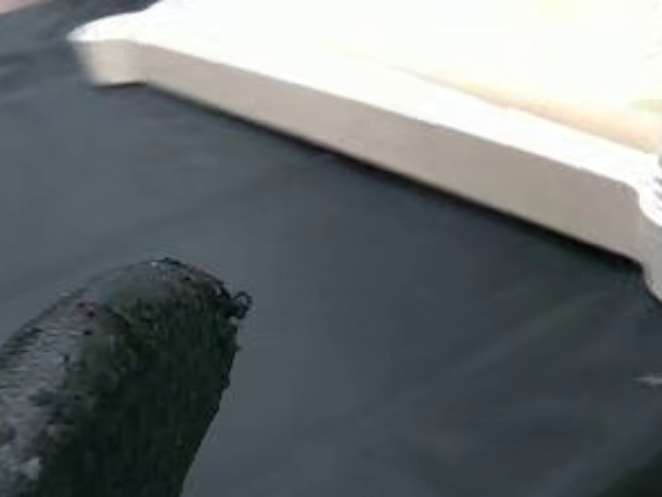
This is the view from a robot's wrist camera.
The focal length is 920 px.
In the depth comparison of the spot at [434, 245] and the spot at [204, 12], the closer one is the spot at [434, 245].
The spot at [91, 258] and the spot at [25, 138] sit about 17.1 cm from each other.
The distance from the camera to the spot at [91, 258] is 41.2 cm.
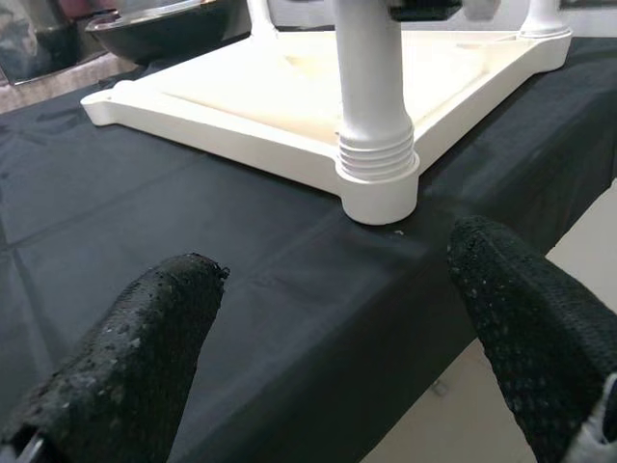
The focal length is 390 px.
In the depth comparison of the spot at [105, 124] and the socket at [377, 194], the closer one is the socket at [377, 194].
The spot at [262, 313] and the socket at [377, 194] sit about 9.4 cm from each other.
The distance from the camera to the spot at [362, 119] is 21.2 cm.
